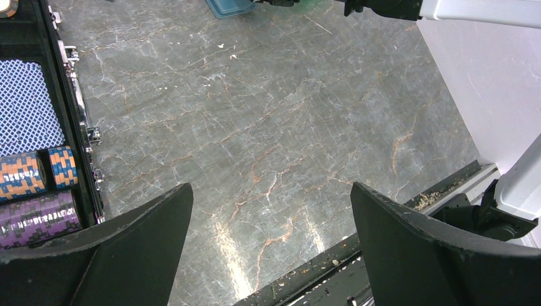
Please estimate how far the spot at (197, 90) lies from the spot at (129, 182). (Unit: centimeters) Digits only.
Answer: 15.3
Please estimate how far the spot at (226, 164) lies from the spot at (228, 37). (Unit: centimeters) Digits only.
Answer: 21.1
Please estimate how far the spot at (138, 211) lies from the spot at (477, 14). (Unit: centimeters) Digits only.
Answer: 36.2
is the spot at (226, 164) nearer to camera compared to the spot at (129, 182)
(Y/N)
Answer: N.
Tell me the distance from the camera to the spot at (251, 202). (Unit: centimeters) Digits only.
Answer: 37.9
